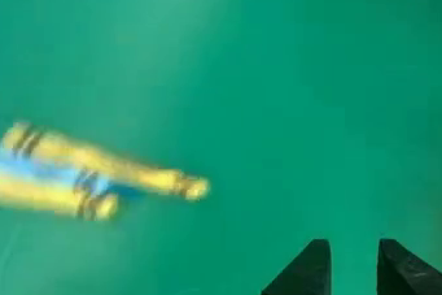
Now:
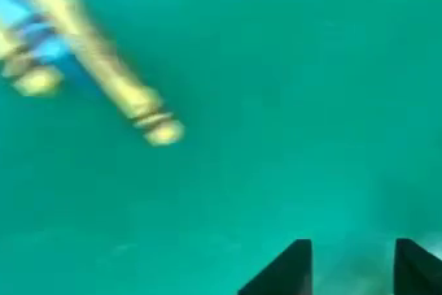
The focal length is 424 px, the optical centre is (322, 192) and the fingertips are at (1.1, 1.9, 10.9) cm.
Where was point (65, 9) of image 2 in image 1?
[93, 158]
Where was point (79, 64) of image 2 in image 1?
[120, 183]
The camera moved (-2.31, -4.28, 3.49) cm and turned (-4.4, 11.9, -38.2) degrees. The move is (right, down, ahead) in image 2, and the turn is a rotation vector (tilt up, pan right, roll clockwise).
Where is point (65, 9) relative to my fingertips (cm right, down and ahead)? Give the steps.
Same point in image 1: (93, 158)
Lens distortion: small
Corrected for the turn = (93, 158) rotated by (4.4, -11.9, 38.2) degrees = (60, -68)
Shift in y = -68 - 9 = -77 px
Pixels from centre = -68 - 192 = -260 px
Depth = (focal length * move down - pixels from centre * move ahead) / shift = (424 * (-4.28) - (-260) * 3.49) / (-77) = (-1814.72 - (-907.4)) / (-77) = -907.32 / (-77) = 11.8 cm
Right of the camera = (x - centre x) * depth / focal length = (65 - 322) * 11.8 / 424 = -7.2 cm
Down from the camera = (y - centre y) * depth / focal length = (9 - 192) * 11.8 / 424 = -5.1 cm
From the fingertips = (right, down, depth) - fingertips = (-7.2, -5.1, 11.8) - (1.1, 1.9, 10.9) = (-8.3, -7.0, 0.9) cm
If I closed now, would that point be between the fingertips? no
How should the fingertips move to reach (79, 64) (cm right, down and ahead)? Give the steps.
Same point in image 1: (120, 183)
Lens distortion: small
Corrected for the turn = (120, 183) rotated by (4.4, -11.9, 38.2) degrees = (70, -23)
Shift in y = -23 - 64 = -87 px
Pixels from centre = -23 - 192 = -215 px
Depth = (focal length * move down - pixels from centre * move ahead) / shift = (424 * (-4.28) - (-215) * 3.49) / (-87) = (-1814.72 - (-750.35)) / (-87) = -1064.37 / (-87) = 12.2 cm
Right of the camera = (x - centre x) * depth / focal length = (79 - 322) * 12.2 / 424 = -7.0 cm
Down from the camera = (y - centre y) * depth / focal length = (64 - 192) * 12.2 / 424 = -3.7 cm
From the fingertips = (right, down, depth) - fingertips = (-7.0, -3.7, 12.2) - (1.1, 1.9, 10.9) = (-8.1, -5.6, 1.3) cm
If I closed now, would that point be between the fingertips? no
